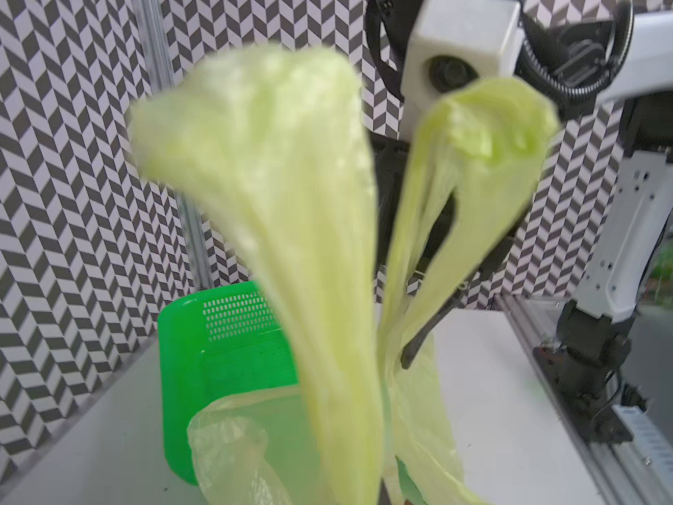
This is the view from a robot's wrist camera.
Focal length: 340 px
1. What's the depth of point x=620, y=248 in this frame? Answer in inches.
Looks like 15.7in.
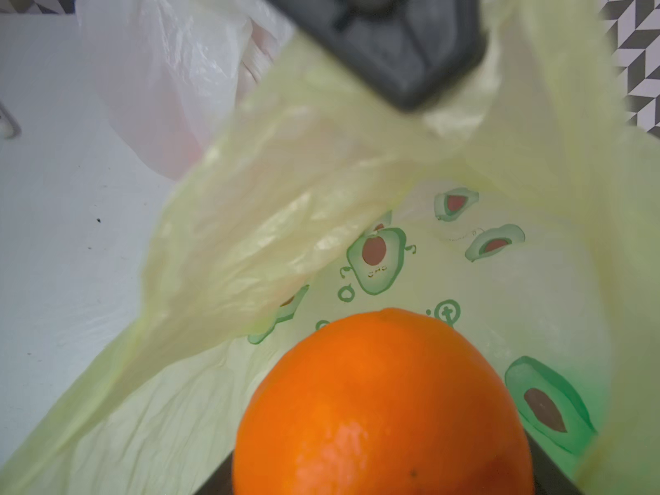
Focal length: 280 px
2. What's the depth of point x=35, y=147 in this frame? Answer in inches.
Looks like 13.1in.
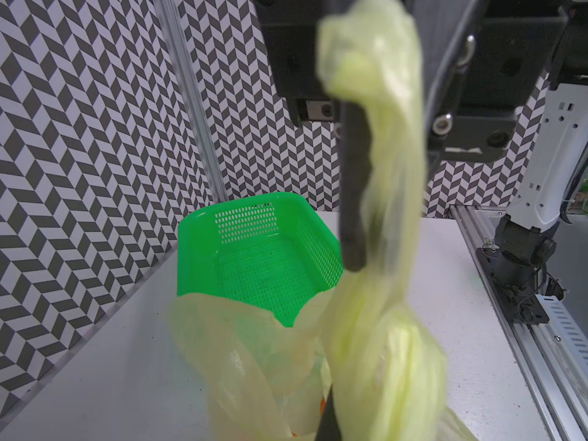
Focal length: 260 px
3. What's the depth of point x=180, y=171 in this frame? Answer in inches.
Looks like 27.6in.
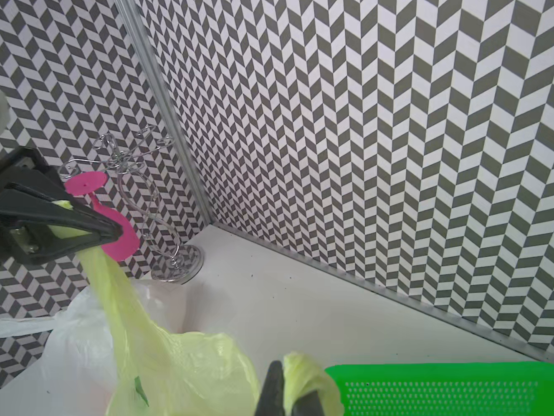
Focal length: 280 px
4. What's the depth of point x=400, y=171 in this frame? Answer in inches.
Looks like 17.4in.
